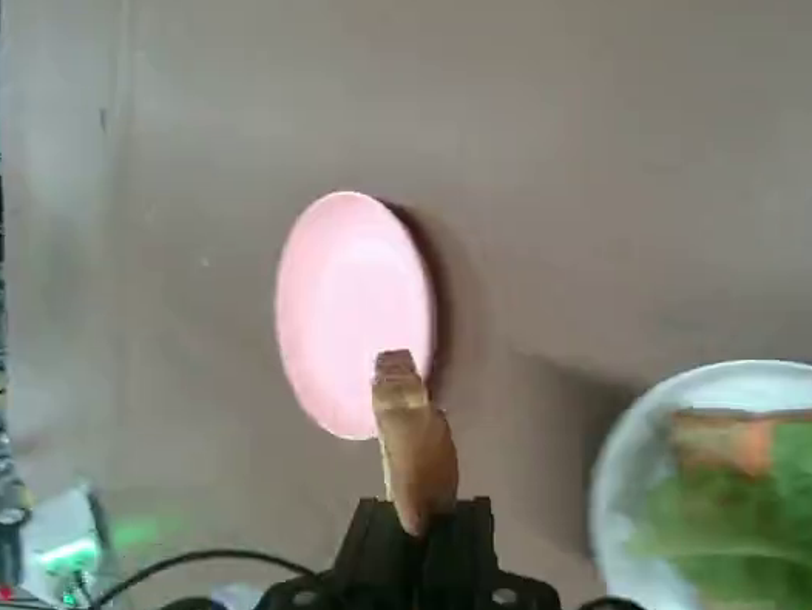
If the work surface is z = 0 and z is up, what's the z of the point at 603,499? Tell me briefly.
Its height is 2.2 cm.
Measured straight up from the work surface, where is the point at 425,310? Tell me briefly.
Its height is 1.9 cm.
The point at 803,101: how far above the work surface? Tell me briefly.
It's 0.0 cm up.
